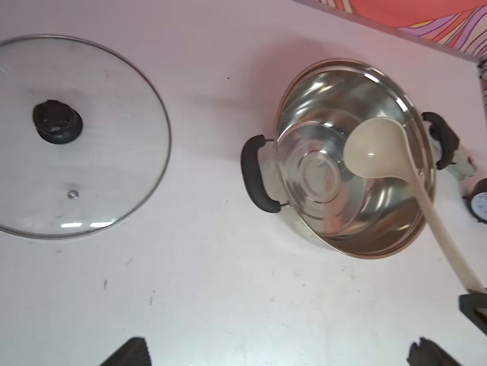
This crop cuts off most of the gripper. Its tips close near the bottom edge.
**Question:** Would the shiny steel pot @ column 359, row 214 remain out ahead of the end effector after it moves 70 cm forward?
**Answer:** no

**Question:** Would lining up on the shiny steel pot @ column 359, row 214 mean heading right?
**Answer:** yes

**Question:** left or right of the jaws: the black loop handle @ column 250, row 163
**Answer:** Should be left.

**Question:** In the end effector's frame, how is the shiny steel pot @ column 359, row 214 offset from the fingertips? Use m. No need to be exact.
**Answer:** It's 0.14 m right, 0.17 m down and 0.37 m forward in the gripper's frame.

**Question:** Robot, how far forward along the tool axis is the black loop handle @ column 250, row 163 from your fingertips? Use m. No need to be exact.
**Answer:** About 0.23 m.

